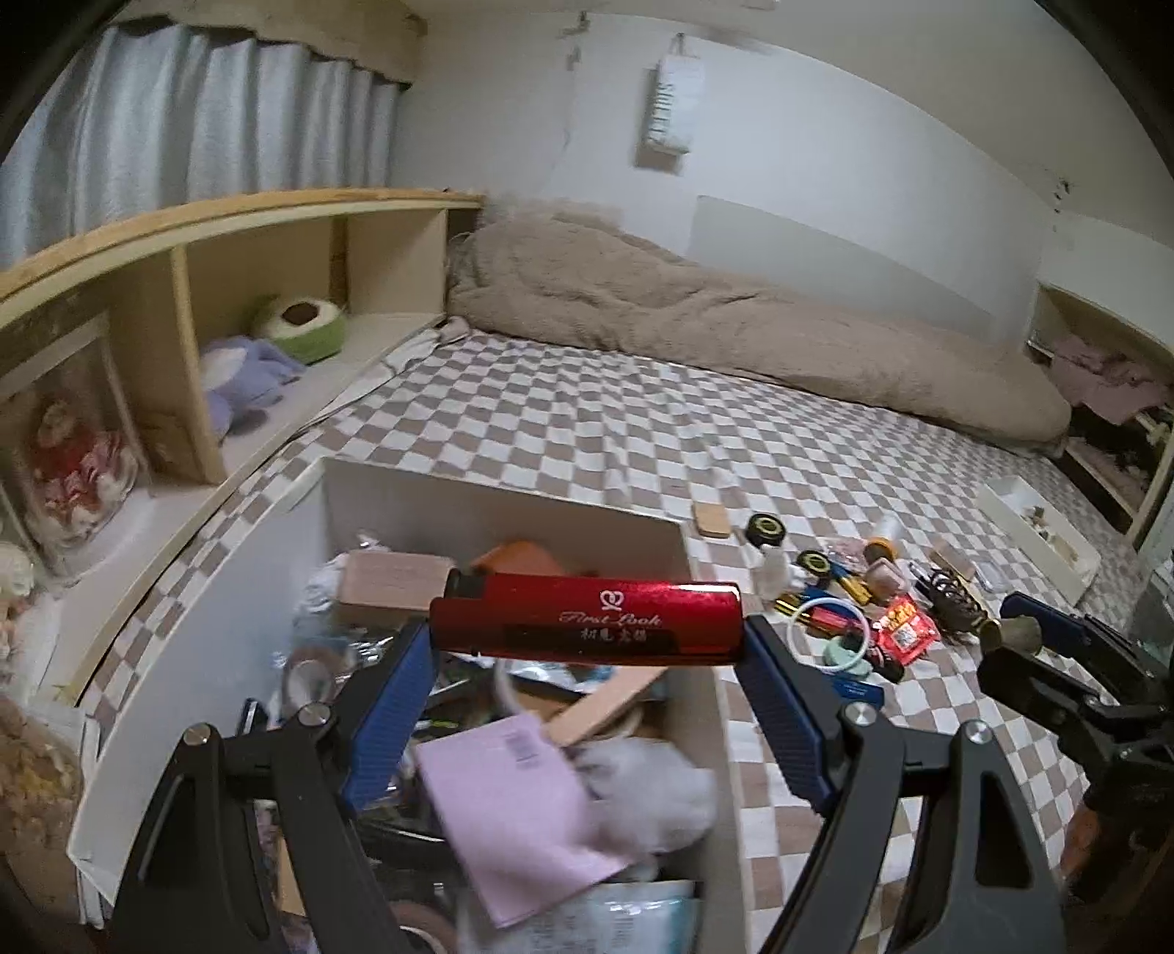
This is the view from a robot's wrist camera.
**open gripper how much for the red lighter?
A. 3.9 centimetres
B. 2.2 centimetres**
B

**The white box vs the pink paper, which is nearer the lens?
A. the pink paper
B. the white box**
A

**I'd like the distance from the camera to the red lighter.
A. 4.9 centimetres
B. 10.8 centimetres**
B

